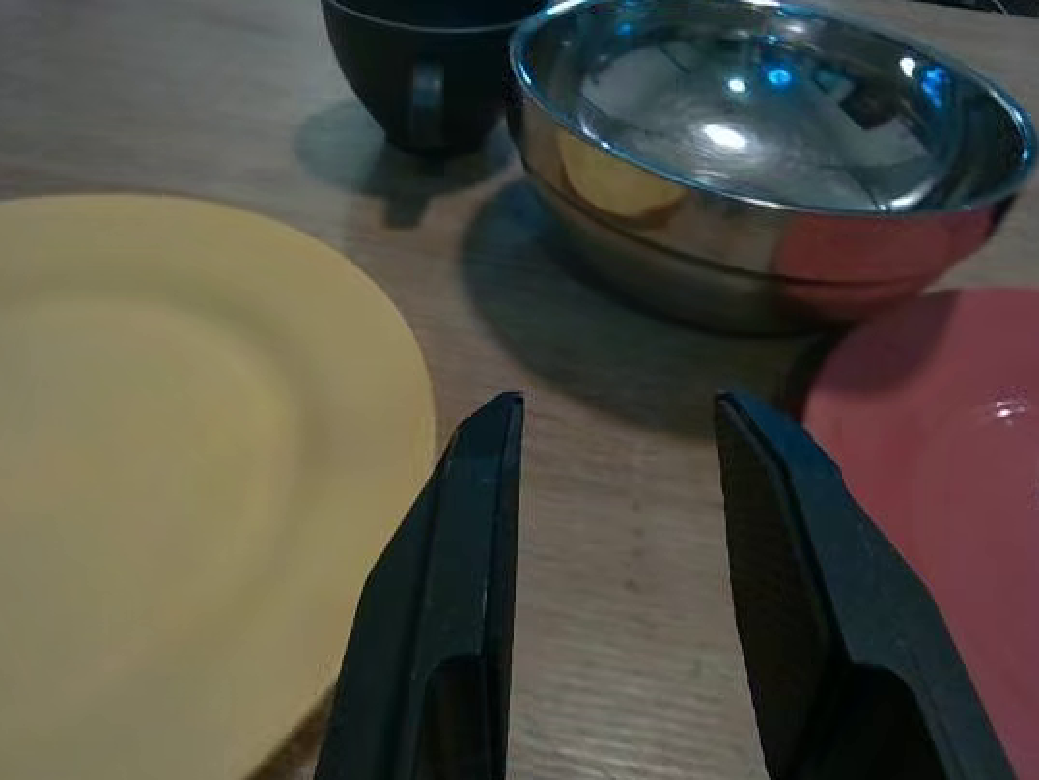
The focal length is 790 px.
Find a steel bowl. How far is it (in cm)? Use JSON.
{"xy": [767, 132], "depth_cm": 31.4}
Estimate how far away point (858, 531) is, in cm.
7.6
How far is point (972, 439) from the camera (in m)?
0.226
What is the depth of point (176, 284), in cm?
24.6
